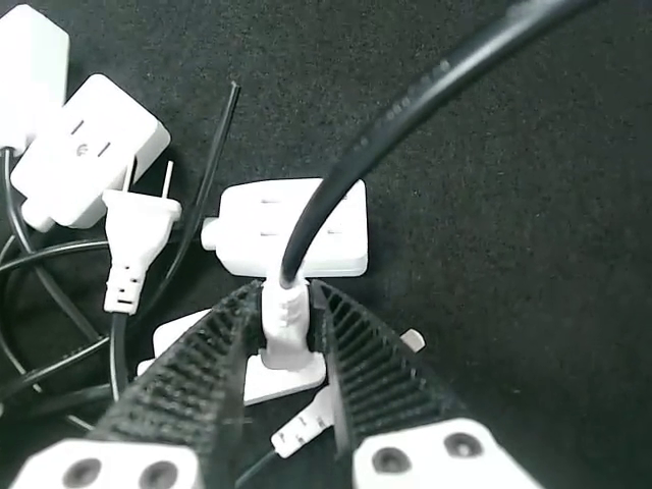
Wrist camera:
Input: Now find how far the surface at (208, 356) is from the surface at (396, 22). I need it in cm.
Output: 15.2 cm
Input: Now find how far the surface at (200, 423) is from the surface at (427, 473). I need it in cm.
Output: 4.0 cm
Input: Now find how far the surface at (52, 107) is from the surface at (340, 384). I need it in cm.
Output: 14.4 cm
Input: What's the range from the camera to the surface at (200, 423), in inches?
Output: 3.3 in
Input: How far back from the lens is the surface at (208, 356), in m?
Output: 0.101 m
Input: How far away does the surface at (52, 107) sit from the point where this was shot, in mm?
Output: 166 mm
